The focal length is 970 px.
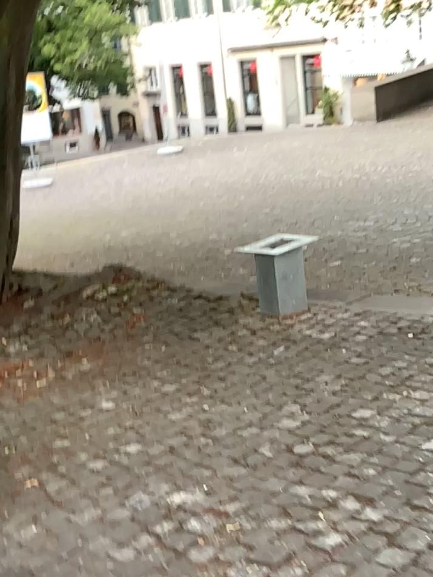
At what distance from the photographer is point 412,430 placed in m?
3.65

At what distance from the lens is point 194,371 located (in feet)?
15.3

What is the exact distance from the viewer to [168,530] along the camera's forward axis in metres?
3.10

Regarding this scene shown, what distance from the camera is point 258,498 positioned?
3.24 metres

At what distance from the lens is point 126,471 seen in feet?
11.8

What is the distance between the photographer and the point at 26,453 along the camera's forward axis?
389 centimetres

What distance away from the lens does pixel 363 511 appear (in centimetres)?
305
